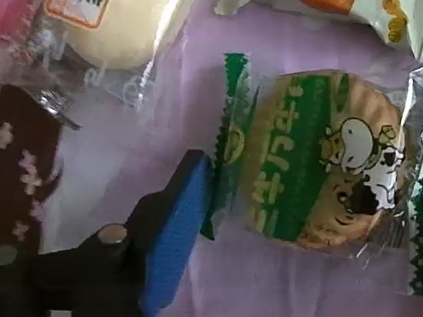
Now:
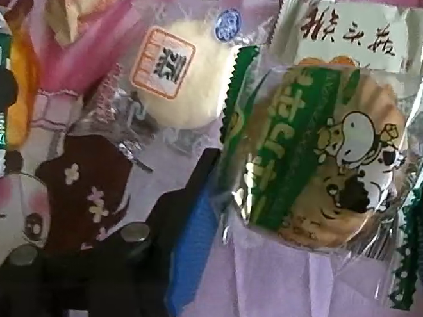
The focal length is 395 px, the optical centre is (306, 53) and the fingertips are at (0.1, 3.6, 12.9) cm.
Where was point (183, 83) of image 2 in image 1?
[108, 5]
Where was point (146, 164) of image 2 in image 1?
[73, 120]
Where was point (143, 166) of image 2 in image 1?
[71, 122]
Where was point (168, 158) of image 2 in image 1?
[101, 111]
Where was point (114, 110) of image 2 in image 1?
[34, 51]
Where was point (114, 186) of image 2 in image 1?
[45, 150]
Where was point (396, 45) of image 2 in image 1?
out of view
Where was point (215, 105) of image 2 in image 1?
[153, 36]
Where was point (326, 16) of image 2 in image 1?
out of view
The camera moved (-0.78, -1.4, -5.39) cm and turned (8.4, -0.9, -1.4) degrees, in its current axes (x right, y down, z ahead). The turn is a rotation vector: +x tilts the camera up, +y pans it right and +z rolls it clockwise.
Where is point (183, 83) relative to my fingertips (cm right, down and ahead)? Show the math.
Match in image 1: (108, 5)
Lens distortion: too large to triangulate
Depth ~ 17.9 cm
Right of the camera ~ -5.8 cm
Down from the camera ~ 1.4 cm
Offset = (right, down, depth) - fingertips = (-5.8, 1.4, 17.9) - (0.1, 3.6, 12.9) = (-5.9, -2.2, 5.0) cm
Between the fingers? no
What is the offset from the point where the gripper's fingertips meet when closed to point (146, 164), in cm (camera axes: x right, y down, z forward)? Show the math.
Match in image 1: (73, 120)
Lens distortion: too large to triangulate
Depth ~ 17.8 cm
Right of the camera ~ -7.9 cm
Down from the camera ~ 5.5 cm
Offset = (right, down, depth) - fingertips = (-7.9, 5.5, 17.8) - (0.1, 3.6, 12.9) = (-8.0, 1.9, 4.9) cm
Between the fingers? no
